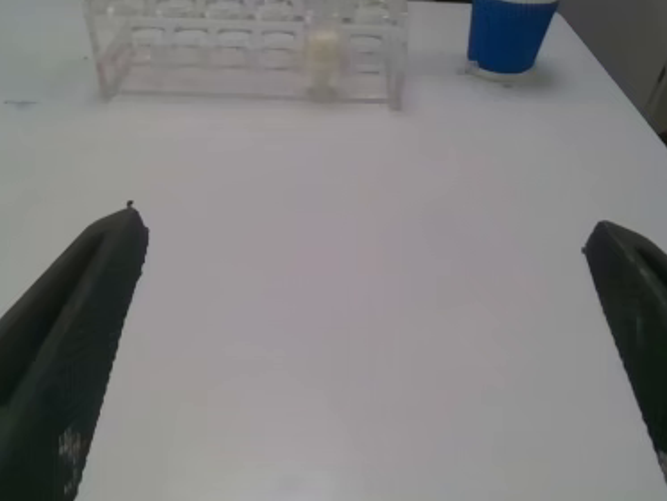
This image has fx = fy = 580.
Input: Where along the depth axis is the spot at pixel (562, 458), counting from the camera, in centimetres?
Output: 24.4 cm
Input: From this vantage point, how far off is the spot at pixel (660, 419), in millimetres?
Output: 95 mm
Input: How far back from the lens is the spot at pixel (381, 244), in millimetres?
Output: 342 mm
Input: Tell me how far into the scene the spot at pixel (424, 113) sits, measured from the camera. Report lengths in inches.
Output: 18.1 in
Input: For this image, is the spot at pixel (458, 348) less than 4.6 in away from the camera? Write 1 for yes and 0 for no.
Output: 0
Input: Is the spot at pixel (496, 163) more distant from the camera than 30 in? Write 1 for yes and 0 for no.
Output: 0
